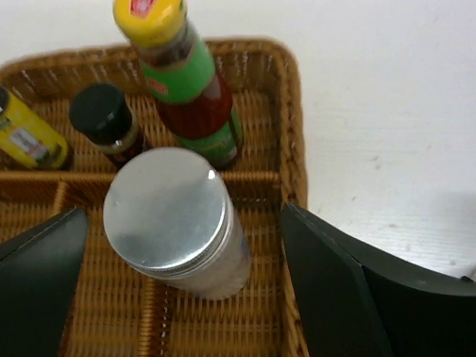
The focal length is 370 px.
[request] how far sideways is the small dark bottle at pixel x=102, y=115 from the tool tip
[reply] 5.6 centimetres left
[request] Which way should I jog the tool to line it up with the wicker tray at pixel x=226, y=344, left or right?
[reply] Right
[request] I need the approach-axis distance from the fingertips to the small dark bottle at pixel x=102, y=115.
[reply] 10.3 centimetres
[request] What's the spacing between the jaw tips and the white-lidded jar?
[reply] 1.6 centimetres
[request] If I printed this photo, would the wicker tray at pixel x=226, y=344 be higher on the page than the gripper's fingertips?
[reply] No
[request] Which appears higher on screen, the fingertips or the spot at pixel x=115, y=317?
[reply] The fingertips
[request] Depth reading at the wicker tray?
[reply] 27.4 centimetres
